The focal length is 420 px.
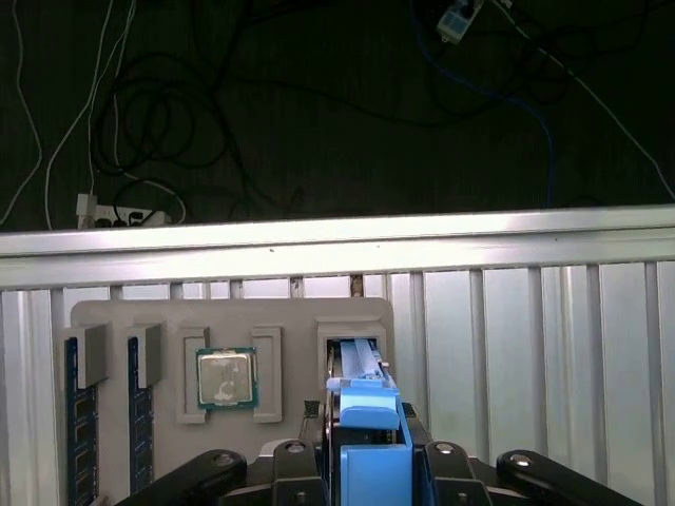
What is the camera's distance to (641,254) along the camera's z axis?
0.279 metres

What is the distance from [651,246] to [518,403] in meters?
0.140

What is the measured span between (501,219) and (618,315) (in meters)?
0.104

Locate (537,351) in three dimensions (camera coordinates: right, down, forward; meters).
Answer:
(0.135, 0.063, 0.279)

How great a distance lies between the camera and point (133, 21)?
1104mm

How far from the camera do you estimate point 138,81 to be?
1.104m

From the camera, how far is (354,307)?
0.883 ft

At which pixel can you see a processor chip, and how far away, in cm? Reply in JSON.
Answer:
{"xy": [227, 377], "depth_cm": 25.6}

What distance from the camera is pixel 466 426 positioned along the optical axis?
27.9 cm

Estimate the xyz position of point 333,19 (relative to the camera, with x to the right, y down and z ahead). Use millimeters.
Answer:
(-10, -637, 1102)

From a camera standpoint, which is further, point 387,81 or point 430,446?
point 387,81

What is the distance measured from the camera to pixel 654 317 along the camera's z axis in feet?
0.921

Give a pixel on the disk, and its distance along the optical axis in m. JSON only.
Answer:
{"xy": [369, 405], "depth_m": 0.125}

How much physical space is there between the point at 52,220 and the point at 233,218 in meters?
0.487

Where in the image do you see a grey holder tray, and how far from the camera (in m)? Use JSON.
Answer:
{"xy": [117, 317], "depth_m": 0.267}

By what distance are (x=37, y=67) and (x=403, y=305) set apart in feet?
4.276

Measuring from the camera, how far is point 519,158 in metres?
1.121

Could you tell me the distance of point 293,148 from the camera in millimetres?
1104

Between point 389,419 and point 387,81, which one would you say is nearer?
point 389,419

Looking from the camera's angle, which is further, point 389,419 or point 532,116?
point 532,116
